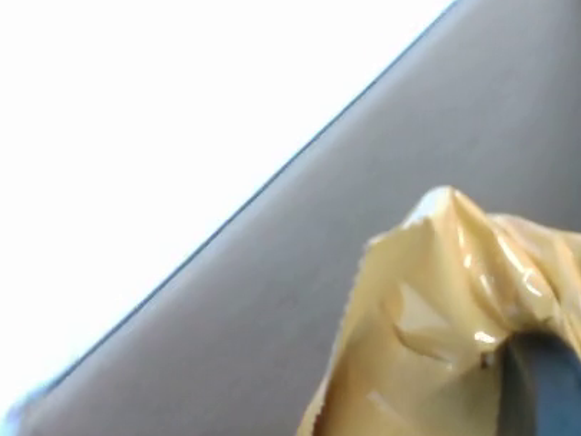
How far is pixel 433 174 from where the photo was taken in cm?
30.9

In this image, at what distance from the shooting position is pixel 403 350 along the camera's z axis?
0.377ft

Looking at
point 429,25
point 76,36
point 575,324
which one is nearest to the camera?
point 575,324

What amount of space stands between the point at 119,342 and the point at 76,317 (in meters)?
0.014

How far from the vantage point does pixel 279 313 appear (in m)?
0.284

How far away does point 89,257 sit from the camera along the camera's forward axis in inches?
9.41

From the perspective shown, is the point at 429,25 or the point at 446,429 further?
the point at 429,25

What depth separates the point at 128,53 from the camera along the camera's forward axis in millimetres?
220

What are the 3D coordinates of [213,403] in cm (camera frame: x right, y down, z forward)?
(-2.5, 5.9, 28.0)

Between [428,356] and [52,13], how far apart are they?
132 mm

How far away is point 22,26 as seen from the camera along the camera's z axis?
199 mm

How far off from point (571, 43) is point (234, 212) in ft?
0.518

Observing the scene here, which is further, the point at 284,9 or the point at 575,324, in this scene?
the point at 284,9

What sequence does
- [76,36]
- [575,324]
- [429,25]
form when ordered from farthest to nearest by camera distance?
[429,25] → [76,36] → [575,324]

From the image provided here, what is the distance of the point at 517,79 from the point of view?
318 mm

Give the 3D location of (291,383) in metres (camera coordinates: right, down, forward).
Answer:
(0.001, 0.058, 0.306)

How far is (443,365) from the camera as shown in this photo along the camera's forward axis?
11.4cm

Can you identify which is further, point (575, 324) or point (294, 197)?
point (294, 197)

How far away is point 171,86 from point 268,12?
1.43 inches

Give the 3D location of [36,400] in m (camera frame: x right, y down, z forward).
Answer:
(-0.069, 0.050, 0.243)

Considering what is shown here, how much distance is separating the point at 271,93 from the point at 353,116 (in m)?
0.029

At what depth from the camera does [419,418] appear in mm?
119
